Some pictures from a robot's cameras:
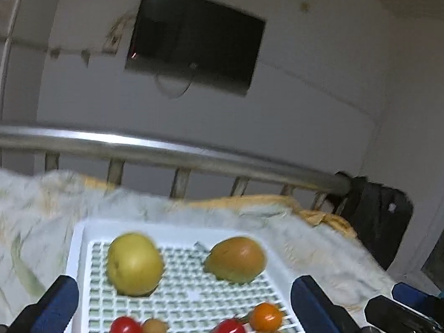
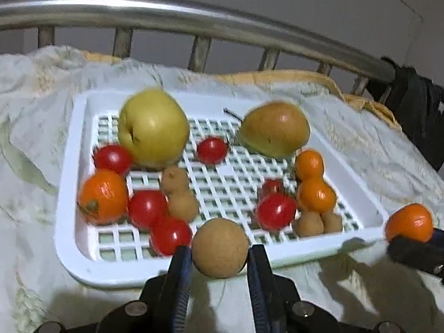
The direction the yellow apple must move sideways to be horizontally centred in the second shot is right.
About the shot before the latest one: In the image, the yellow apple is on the left.
